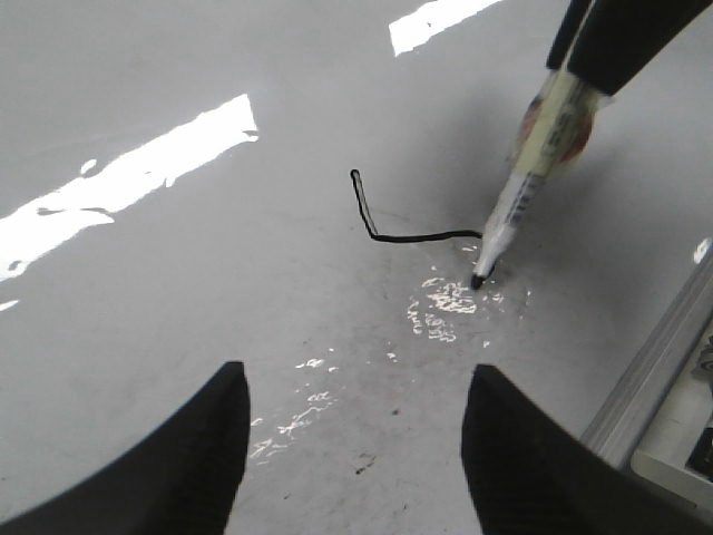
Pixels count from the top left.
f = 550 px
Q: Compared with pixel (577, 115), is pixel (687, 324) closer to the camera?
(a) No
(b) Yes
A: a
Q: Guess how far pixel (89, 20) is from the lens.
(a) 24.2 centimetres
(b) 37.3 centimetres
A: a
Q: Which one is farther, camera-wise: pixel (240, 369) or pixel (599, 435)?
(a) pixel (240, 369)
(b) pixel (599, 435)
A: b
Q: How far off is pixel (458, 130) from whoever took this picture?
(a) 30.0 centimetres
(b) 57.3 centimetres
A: a
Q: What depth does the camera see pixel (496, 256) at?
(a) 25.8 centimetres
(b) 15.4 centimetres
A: a
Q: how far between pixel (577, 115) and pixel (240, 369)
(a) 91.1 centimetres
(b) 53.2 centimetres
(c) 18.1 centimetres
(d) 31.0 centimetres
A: c
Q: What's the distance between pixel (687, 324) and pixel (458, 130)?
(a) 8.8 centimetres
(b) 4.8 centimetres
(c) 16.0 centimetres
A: c
